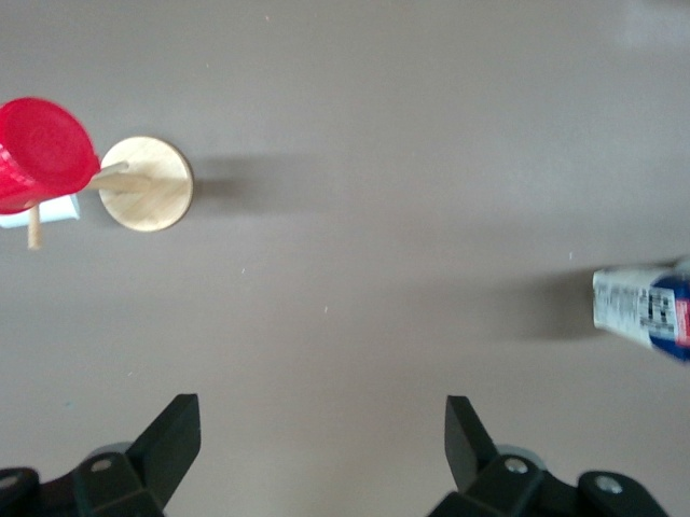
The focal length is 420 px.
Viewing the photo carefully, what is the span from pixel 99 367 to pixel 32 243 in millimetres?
320

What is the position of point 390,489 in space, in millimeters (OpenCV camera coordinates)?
(64, 339, 622)

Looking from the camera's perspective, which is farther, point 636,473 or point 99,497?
point 636,473

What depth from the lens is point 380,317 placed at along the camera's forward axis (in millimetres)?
582

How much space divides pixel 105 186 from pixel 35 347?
0.310 m

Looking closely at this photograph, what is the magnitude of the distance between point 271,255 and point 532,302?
1.197ft

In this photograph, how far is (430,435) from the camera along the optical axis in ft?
1.994

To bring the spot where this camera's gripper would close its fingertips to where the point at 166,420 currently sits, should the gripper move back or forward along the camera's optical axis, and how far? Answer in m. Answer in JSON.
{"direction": "back", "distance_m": 0.036}

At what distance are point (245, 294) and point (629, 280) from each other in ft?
1.621

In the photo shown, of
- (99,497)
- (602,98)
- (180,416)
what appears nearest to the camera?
(99,497)

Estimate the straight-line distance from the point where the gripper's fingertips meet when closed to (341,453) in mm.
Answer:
501

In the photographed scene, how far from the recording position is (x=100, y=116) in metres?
0.548

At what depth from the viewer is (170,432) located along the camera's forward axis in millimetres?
126

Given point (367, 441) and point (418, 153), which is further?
point (367, 441)

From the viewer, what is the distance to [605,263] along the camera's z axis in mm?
566

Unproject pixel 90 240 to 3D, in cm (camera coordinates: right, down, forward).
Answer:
(-35.7, -3.1, 57.3)

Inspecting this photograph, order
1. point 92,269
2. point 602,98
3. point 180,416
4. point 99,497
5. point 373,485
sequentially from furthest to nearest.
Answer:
point 373,485, point 92,269, point 602,98, point 180,416, point 99,497

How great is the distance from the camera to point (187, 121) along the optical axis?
0.547 meters

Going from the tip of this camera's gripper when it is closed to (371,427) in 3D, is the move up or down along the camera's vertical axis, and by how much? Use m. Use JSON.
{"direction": "down", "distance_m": 0.177}

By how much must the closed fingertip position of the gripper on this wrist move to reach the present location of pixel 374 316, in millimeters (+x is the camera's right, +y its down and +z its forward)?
(47, 11, 418)

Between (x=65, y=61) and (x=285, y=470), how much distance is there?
63.8 centimetres

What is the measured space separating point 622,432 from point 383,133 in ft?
1.802

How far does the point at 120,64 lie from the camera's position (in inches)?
21.19

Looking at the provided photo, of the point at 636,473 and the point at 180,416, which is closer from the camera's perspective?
the point at 180,416

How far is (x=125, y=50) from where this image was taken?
536mm

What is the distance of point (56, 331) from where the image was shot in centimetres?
59.3

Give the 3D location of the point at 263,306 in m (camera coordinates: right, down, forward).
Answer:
(-0.118, 0.060, 0.583)
